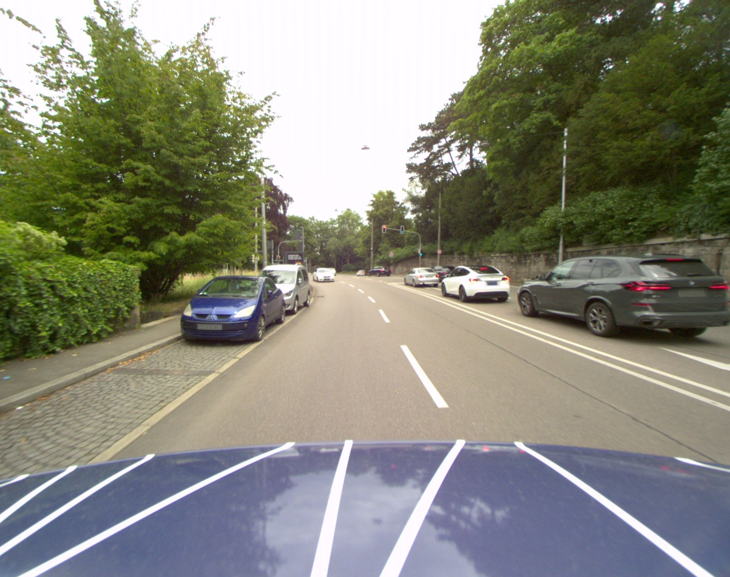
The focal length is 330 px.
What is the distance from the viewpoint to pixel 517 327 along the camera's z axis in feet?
30.7

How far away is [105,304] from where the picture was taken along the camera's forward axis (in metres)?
6.38

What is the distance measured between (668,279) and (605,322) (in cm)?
129

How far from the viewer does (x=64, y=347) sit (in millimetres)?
5496

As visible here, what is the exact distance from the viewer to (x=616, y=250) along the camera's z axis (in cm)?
1575

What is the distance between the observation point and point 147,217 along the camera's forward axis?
9.70m

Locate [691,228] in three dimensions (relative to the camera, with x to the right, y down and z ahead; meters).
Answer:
(11.30, -2.11, 11.97)

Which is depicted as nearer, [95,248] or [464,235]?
[95,248]

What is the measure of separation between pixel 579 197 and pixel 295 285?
16.8 metres

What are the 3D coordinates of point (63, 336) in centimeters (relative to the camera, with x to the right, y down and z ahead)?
(-517, 81, 546)

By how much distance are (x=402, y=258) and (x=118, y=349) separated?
43519 millimetres

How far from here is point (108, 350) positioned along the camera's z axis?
20.6 feet

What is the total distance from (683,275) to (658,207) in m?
9.43

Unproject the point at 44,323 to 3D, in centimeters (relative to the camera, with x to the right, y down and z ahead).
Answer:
(-513, 56, 508)

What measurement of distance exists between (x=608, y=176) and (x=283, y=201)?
51.8 meters

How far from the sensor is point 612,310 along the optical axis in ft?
22.7

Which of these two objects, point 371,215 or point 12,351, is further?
point 371,215

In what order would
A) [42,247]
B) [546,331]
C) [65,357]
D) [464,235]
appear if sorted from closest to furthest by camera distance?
[42,247], [65,357], [546,331], [464,235]

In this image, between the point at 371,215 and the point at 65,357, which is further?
the point at 371,215

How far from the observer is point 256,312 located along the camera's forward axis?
7171 mm

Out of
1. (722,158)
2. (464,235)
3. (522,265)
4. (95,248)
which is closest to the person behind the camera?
(95,248)

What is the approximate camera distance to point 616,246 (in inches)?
606

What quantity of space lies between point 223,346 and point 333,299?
39.1ft
